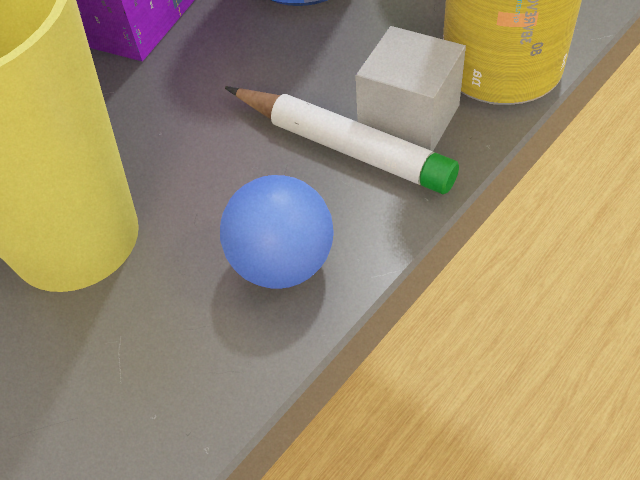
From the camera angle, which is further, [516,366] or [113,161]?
[516,366]

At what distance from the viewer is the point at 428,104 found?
10.75 inches

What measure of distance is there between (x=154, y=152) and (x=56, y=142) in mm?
98

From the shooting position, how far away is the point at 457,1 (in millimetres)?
281

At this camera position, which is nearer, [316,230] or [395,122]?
[316,230]

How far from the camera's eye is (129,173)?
0.993 feet

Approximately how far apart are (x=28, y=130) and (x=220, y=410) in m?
0.106

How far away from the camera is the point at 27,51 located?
0.185 meters

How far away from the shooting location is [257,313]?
0.258 m

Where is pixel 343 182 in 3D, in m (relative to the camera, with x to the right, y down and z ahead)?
(0.009, -0.023, 0.291)

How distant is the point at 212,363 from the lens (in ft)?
0.811

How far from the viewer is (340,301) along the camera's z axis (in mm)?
258

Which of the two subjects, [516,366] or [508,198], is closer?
[516,366]

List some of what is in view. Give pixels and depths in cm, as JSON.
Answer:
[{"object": "ball", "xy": [276, 231], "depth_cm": 23.4}, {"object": "marker", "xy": [354, 139], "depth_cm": 28.7}]

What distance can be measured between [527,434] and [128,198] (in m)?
0.739

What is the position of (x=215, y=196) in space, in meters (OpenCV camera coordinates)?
(-0.042, -0.018, 0.291)

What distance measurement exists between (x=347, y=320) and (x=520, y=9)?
0.131 meters

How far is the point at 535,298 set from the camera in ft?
3.255
